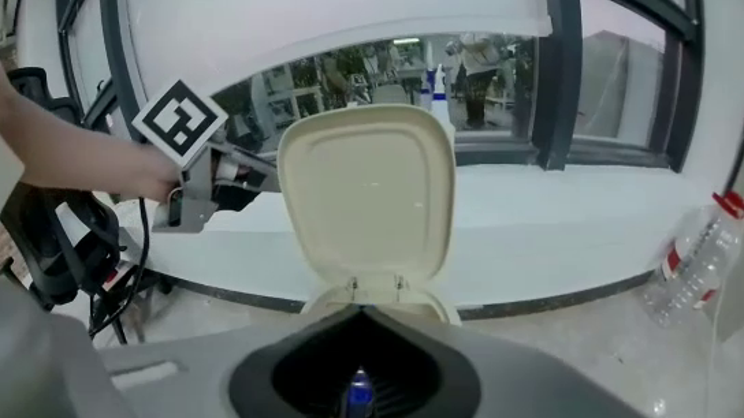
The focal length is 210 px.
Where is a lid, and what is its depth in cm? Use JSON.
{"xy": [365, 176], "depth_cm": 21.8}
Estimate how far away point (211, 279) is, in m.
0.655
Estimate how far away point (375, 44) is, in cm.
53.4
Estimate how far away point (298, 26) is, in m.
0.494
